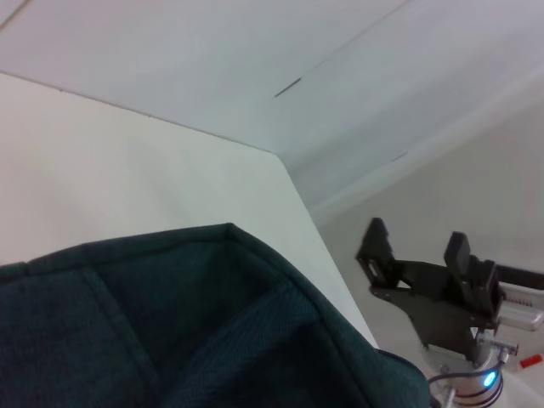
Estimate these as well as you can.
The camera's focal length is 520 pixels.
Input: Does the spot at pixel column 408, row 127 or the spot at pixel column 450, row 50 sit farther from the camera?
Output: The spot at pixel column 408, row 127.
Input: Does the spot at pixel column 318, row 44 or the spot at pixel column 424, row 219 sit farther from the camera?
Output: The spot at pixel column 424, row 219.
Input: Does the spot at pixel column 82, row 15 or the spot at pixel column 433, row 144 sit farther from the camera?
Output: The spot at pixel column 433, row 144.
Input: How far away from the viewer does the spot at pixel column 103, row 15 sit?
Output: 42.7 cm.
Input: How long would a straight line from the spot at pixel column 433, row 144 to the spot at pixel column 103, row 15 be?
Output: 107.3 cm.
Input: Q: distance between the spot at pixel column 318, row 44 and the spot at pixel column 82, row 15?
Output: 29.7 cm.
